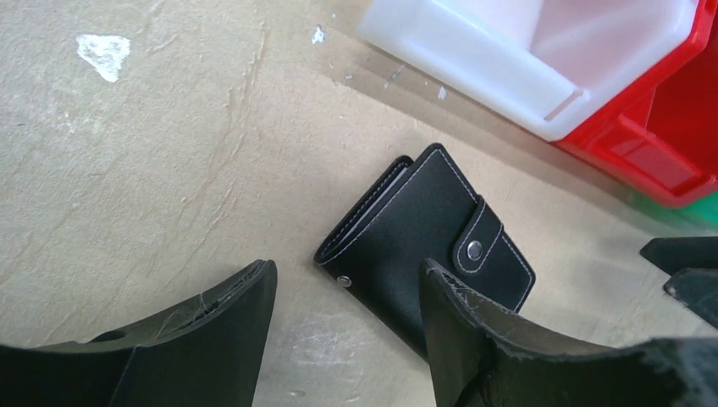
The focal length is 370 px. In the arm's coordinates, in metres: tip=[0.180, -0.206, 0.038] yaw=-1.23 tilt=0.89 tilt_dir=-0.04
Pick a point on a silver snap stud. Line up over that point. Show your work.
Silver snap stud: at (474, 249)
Going straight down, the gripper lands at: (335, 263)
Gap right in the image ≈ 0.070 m
Gap up in the image ≈ 0.004 m
Image right, in the arm's axes = (cos(yaw), sin(yaw)) = (cos(-1.23), sin(-1.23)) = (0.334, -0.942)
Image up, in the arm's axes = (-sin(yaw), cos(yaw)) = (0.942, 0.334)
Move = gap right · image right + gap up · image up = 0.070 · (0.334, -0.942) + 0.004 · (0.942, 0.334) = (0.027, -0.065) m
Target = tip + move = (0.180, -0.206) + (0.027, -0.065) = (0.207, -0.271) m
Distance to move = √(0.027² + (-0.065)²) = 0.070 m
Lined up to begin with (within 0.02 m)? 0.070 ≥ 0.02, so no
